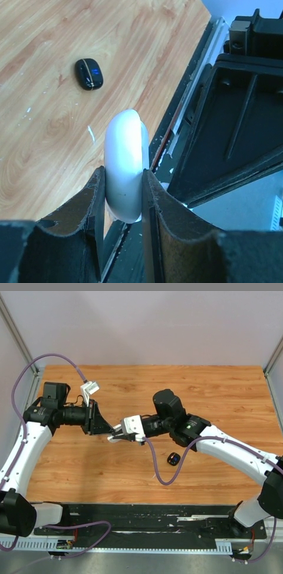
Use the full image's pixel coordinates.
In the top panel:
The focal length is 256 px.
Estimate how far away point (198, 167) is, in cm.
14.3
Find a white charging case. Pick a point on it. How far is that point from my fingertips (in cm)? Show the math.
Where the fingertips would meet: pixel (124, 173), depth ≈ 14.9 cm
White charging case: pixel (126, 159), depth ≈ 13.7 cm
Forward = object depth - fingertip depth = 13.7 - 14.9 = -1.2 cm
Right of the fingertips ≈ 0.1 cm
Down from the fingertips ≈ -0.9 cm
Distance = √(forward² + right² + down²) = √((-1.2)² + 0.1² + (-0.9)²) = 1.5 cm
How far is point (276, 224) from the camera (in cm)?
76.3
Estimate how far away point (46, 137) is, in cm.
37.8
